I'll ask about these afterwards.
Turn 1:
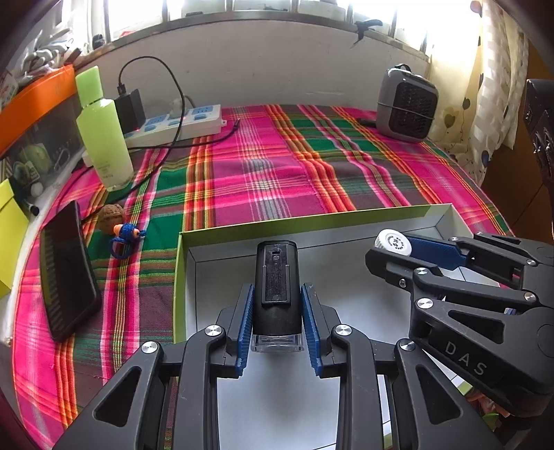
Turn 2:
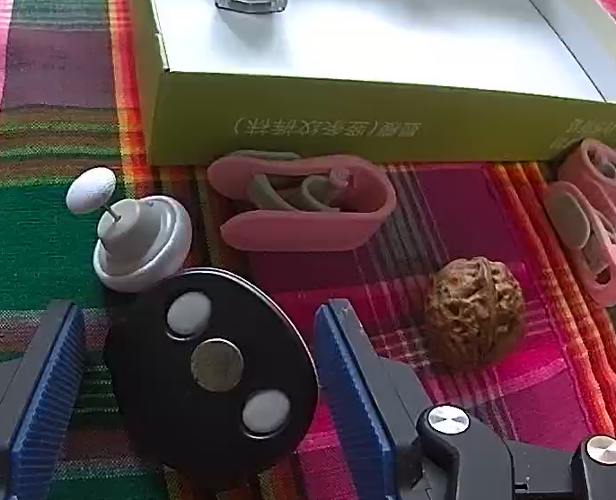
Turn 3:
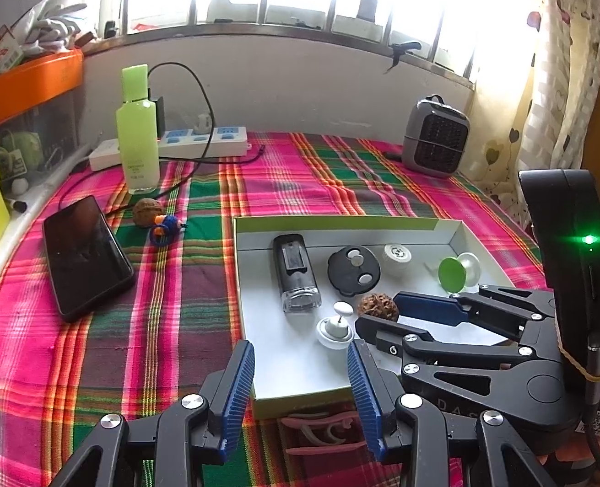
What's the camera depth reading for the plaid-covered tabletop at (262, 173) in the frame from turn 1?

21.7 centimetres

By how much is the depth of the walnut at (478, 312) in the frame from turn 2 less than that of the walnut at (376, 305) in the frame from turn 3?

4.7 centimetres

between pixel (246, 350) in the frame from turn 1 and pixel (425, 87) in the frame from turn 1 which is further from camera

pixel (425, 87) in the frame from turn 1

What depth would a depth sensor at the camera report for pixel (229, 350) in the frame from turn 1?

7.1 centimetres

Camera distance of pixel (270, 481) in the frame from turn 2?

11.9 centimetres

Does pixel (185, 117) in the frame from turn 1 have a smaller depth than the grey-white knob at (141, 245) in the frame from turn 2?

nope

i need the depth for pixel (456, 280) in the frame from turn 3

22.4 centimetres

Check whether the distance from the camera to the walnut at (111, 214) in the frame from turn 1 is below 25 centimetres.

yep

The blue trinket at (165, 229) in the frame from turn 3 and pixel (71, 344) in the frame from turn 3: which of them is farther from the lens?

the blue trinket at (165, 229) in the frame from turn 3

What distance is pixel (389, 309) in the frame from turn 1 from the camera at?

13.2 centimetres

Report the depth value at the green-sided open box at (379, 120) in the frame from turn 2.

15.5 centimetres

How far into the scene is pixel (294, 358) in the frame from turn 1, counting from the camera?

11.3 centimetres

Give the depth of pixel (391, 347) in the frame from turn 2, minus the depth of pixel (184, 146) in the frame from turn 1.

-9.1 centimetres

